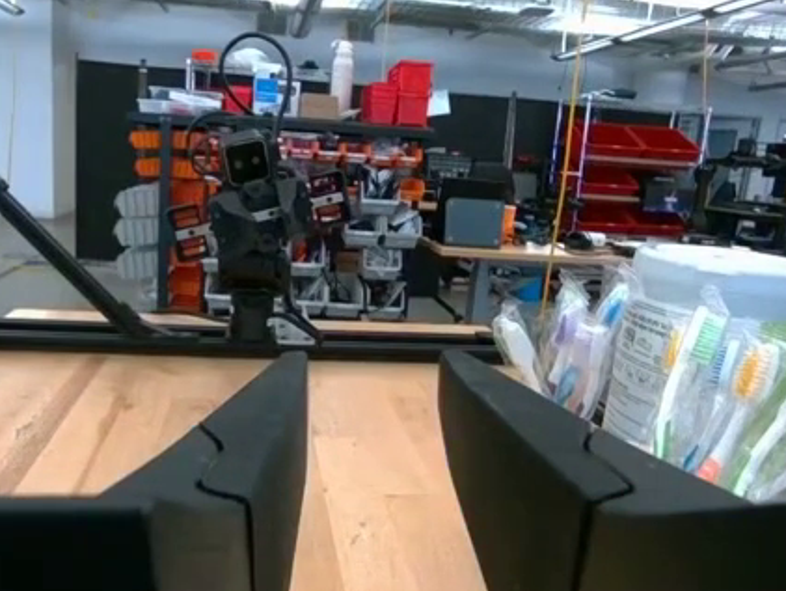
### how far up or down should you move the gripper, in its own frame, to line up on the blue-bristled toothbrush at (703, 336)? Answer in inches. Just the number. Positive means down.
4.0

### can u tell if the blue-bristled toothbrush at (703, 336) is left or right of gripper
right

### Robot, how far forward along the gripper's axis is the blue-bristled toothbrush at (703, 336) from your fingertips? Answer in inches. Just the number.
8.6

